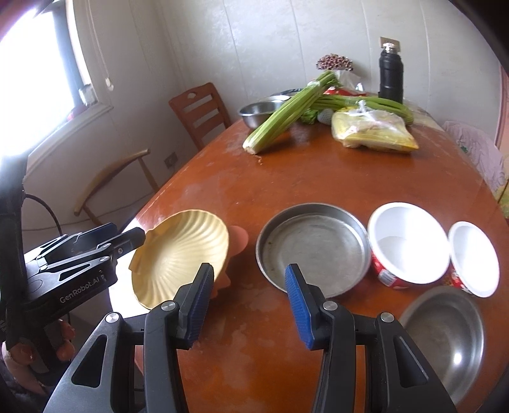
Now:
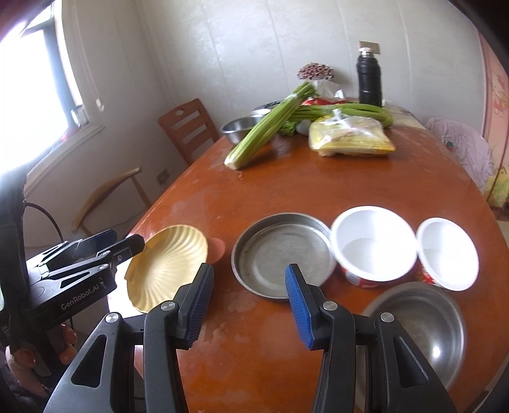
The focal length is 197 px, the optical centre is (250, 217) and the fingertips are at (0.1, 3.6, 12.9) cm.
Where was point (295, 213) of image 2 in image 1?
[323, 204]
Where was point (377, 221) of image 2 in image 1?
[410, 220]
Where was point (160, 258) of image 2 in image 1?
[171, 245]
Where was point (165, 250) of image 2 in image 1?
[177, 237]
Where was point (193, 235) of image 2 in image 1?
[210, 221]
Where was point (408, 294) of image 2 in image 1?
[439, 298]
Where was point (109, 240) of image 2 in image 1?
[109, 233]
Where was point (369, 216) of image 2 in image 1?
[403, 214]
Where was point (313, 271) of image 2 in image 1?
[343, 268]
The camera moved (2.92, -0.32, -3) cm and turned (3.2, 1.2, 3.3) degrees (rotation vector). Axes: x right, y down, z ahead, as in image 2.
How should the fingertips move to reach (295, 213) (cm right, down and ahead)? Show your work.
Match in image 1: (323, 204)
Lens distortion: too large to triangulate
Estimated depth ≈ 28.9 cm
Right of the camera = (x − centre x) × depth ÷ focal length = (295 − 250) × 28.9 ÷ 197 = 6.6 cm
Down from the camera = (y − centre y) × depth ÷ focal length = (213 − 217) × 28.9 ÷ 197 = -0.6 cm
From the fingertips = (right, down, depth) − fingertips = (6.6, -0.6, 28.9) − (0.1, 3.6, 12.9) = (6.5, -4.2, 16.0) cm
Would closing now pinch that exact spot? no
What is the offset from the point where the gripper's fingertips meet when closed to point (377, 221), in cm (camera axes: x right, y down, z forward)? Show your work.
Match in image 1: (410, 220)
Lens distortion: too large to triangulate
Estimated depth ≈ 22.0 cm
Right of the camera ≈ 16.6 cm
Down from the camera ≈ 0.6 cm
From the fingertips = (right, down, depth) − fingertips = (16.6, 0.6, 22.0) − (0.1, 3.6, 12.9) = (16.5, -3.0, 9.1) cm
Would closing now pinch that exact spot? no
